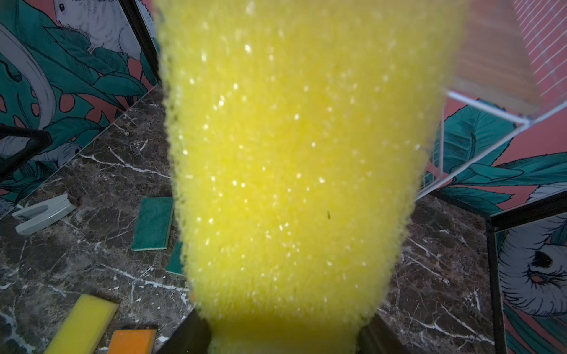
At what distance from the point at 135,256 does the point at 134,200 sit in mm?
137

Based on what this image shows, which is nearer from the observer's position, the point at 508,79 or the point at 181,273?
the point at 508,79

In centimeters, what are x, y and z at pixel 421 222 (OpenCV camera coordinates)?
(38.5, 10.2, 54.7)

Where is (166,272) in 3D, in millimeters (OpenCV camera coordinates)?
(-254, 185, 441)

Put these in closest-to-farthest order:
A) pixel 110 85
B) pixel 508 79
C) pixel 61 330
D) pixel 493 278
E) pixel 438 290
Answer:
pixel 508 79
pixel 61 330
pixel 438 290
pixel 493 278
pixel 110 85

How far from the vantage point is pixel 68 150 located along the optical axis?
581 millimetres

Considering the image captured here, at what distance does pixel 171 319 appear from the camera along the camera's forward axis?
40.2 cm

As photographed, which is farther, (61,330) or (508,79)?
(61,330)

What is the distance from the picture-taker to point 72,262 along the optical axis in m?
0.433

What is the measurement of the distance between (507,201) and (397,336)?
1.551 ft

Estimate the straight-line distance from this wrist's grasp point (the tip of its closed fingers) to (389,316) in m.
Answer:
0.474

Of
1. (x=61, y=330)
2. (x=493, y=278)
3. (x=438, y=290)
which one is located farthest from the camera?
(x=493, y=278)

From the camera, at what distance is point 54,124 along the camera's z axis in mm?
526

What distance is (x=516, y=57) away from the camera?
0.143 metres

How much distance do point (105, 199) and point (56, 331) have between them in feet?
0.850

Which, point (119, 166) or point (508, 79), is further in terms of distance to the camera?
point (119, 166)

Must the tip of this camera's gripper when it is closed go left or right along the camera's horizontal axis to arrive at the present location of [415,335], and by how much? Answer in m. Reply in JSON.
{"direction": "right", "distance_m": 0.290}

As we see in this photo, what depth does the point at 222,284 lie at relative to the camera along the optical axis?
64 millimetres

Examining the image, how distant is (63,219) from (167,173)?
243 millimetres

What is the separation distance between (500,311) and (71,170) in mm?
1161

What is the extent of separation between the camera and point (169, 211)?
48.3cm

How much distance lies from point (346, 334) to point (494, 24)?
0.716 feet

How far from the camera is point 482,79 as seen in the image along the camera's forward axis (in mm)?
139

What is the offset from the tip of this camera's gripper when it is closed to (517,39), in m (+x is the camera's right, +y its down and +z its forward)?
(0.169, -0.147, 0.047)

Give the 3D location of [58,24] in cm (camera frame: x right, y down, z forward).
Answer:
(-52.2, -34.8, 46.7)

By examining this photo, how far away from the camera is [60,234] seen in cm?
45.7

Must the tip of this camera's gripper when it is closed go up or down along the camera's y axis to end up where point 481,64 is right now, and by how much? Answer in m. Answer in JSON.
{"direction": "up", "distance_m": 0.131}
